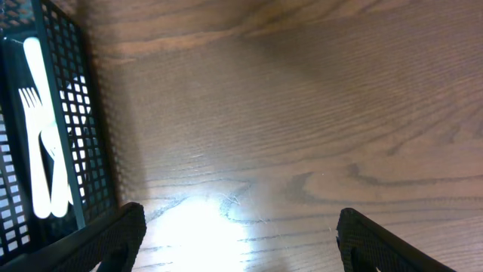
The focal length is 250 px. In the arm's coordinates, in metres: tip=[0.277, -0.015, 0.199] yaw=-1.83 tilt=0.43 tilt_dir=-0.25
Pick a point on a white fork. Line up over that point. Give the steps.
White fork: pixel (34, 110)
Where the gripper would land: (240, 163)
Offset right in the image ≈ -0.249 m
Offset up in the image ≈ 0.063 m
Image right, in the arm's axes = (cos(yaw), sin(yaw)) = (cos(-1.83), sin(-1.83)) = (-0.256, -0.967)
Image up, in the arm's axes = (-sin(yaw), cos(yaw)) = (0.967, -0.256)
Move = offset right × image right + offset up × image up = -0.249 × (-0.256, -0.967) + 0.063 × (0.967, -0.256) = (0.125, 0.225) m
Goal = tip + move = (0.277, -0.015) + (0.125, 0.225) = (0.402, 0.210) m
Distance to move = √(0.125² + 0.225²) = 0.257 m
Lined up before the move (within 0.02 m)? 0.257 ≥ 0.02, so no
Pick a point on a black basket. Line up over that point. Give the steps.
Black basket: pixel (79, 128)
Where the gripper would land: (240, 163)
Offset right in the image ≈ -0.169 m
Offset up in the image ≈ 0.041 m
Image right, in the arm's axes = (cos(yaw), sin(yaw)) = (cos(-1.83), sin(-1.83)) = (-0.256, -0.967)
Image up, in the arm's axes = (-sin(yaw), cos(yaw)) = (0.967, -0.256)
Move = offset right × image right + offset up × image up = -0.169 × (-0.256, -0.967) + 0.041 × (0.967, -0.256) = (0.083, 0.153) m
Goal = tip + move = (0.277, -0.015) + (0.083, 0.153) = (0.360, 0.138) m
Distance to move = √(0.083² + 0.153²) = 0.174 m
Lined up before the move (within 0.02 m)? 0.174 ≥ 0.02, so no
